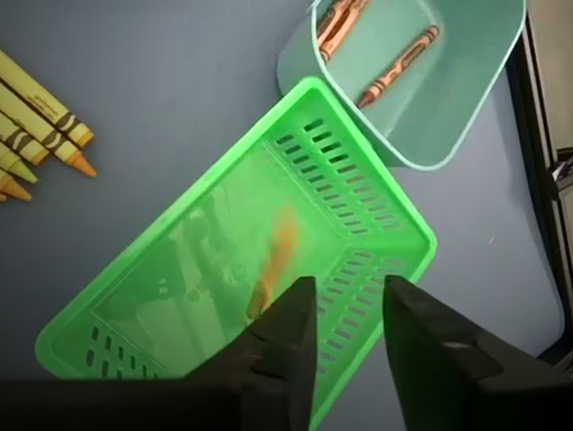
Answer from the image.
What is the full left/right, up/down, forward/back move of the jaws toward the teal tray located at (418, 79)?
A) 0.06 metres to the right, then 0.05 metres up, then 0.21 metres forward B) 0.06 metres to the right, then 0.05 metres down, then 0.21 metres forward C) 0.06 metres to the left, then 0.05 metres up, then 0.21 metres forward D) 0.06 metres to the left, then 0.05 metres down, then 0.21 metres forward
A)
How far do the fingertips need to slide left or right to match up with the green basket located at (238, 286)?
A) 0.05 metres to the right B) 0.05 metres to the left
B)
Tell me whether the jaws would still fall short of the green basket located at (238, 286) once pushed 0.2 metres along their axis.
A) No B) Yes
A)
